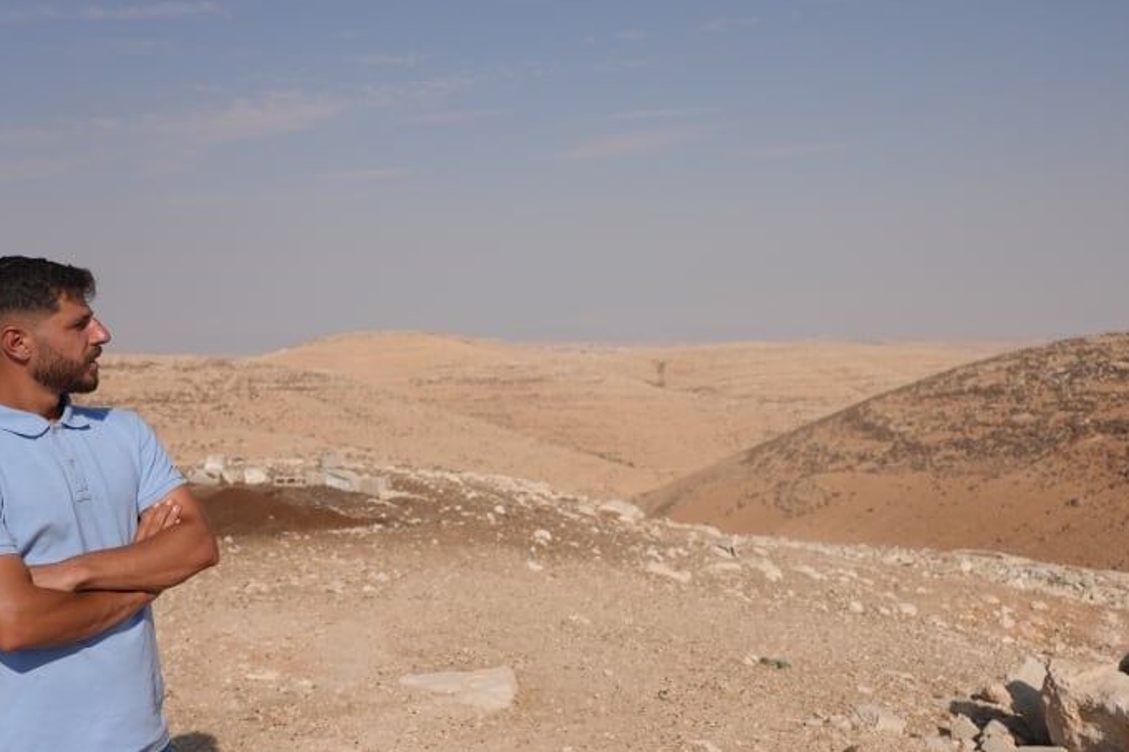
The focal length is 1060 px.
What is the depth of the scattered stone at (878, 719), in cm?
646.9
